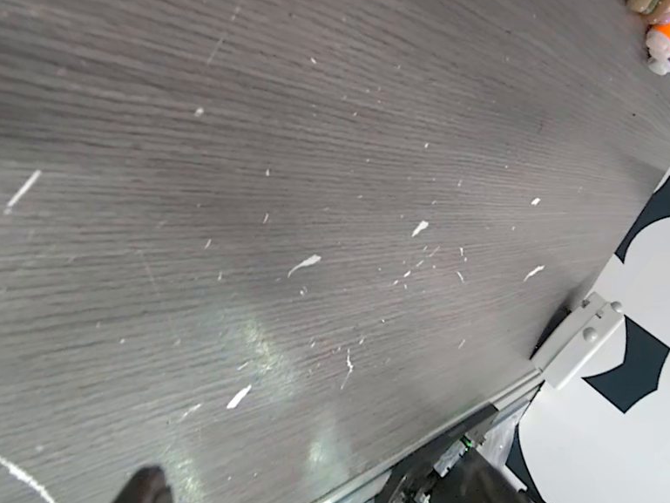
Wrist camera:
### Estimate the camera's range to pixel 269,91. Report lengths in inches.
about 6.0 in

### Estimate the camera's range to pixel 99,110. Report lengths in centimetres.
about 12.0 cm

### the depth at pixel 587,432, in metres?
about 0.806 m

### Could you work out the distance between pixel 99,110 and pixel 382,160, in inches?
about 4.6 in

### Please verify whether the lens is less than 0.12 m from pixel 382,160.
no

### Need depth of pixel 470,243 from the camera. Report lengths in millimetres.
about 334 mm

